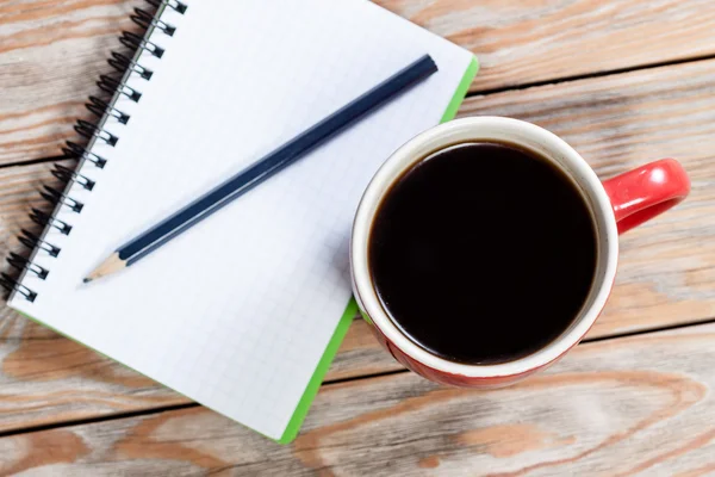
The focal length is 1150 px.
Range to the metal spiral binding at (x=61, y=199)? No need to be exact.
471 millimetres

Range to the red coffee mug? No need to be exact.
404 millimetres

Range to the black coffee? No need to be exact.
429 millimetres

Range to the dark blue pencil? No need to be exact.
467 millimetres

Range to the mug handle? No need to be exact.
409 millimetres

Range to the surface at (x=470, y=272)? No need to be exact.
428 millimetres

